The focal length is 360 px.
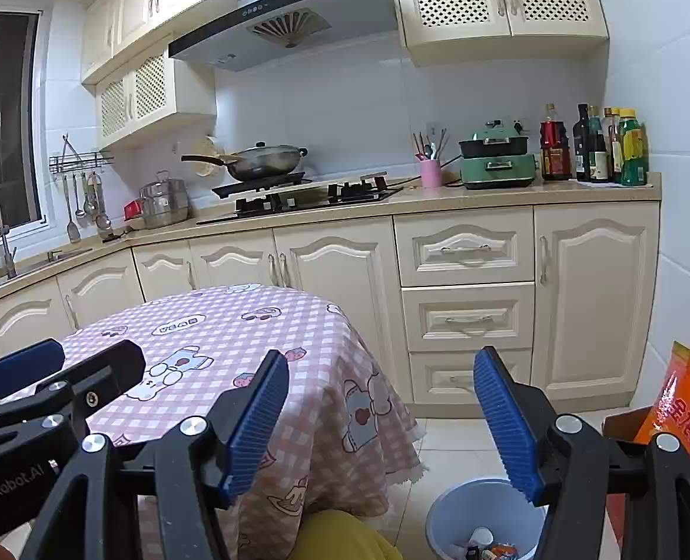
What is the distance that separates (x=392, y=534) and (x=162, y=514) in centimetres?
100.0

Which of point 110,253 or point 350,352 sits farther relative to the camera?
point 110,253

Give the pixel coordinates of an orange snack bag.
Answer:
(689, 411)

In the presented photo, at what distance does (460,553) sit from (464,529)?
6.6cm

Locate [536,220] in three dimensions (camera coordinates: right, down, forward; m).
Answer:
(0.520, -0.160, 0.885)

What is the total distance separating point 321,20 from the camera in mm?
1188

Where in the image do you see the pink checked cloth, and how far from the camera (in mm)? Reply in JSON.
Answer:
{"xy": [238, 335], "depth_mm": 482}

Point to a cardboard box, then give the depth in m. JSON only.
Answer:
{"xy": [624, 426], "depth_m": 0.739}

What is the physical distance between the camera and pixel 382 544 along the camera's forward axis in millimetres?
351

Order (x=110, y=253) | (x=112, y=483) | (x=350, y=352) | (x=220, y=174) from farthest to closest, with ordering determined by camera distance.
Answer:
1. (x=220, y=174)
2. (x=110, y=253)
3. (x=350, y=352)
4. (x=112, y=483)

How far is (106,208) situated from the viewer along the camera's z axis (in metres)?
1.833

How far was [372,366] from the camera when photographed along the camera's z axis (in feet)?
1.462

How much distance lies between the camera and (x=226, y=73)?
1.645 meters

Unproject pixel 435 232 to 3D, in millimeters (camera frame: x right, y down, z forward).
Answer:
(255, -135, 996)

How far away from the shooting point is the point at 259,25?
1.167 m

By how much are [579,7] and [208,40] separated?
4.609ft

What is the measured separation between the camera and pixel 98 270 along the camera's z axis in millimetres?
1292

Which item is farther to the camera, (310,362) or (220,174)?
(220,174)

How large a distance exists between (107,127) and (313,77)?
1268mm

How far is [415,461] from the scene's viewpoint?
50.1 cm
